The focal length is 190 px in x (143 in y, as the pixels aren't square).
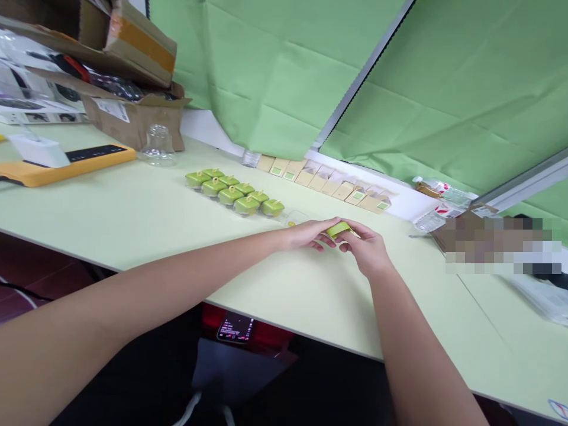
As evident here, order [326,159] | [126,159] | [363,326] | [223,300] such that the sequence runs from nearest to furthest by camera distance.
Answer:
[223,300] → [363,326] → [126,159] → [326,159]

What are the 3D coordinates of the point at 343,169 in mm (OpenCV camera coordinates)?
(211, -206, 647)

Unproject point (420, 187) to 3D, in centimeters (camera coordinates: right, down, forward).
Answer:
(48.3, -11.9, 63.2)

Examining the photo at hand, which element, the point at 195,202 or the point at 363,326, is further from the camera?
the point at 195,202

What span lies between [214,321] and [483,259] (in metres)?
0.862

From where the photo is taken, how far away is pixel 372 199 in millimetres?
668

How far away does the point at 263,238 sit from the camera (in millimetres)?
302

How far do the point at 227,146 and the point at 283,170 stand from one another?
0.843 ft

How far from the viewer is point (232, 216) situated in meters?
0.422

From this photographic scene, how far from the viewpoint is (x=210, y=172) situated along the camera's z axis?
463 millimetres

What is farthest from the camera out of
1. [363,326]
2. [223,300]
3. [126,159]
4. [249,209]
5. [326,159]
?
[326,159]

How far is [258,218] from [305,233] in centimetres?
15.8

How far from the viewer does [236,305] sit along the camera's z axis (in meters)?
0.263

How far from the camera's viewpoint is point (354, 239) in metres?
0.325

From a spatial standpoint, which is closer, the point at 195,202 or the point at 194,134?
the point at 195,202

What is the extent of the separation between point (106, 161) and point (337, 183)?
0.610 meters

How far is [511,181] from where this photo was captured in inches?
25.08

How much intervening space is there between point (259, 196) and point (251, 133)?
0.307 m

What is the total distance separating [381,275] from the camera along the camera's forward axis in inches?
11.44

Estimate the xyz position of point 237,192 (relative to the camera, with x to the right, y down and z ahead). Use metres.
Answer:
(-0.104, -0.062, 0.424)

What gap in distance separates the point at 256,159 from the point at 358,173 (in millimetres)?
370

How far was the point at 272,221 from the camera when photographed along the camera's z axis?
44.8 centimetres
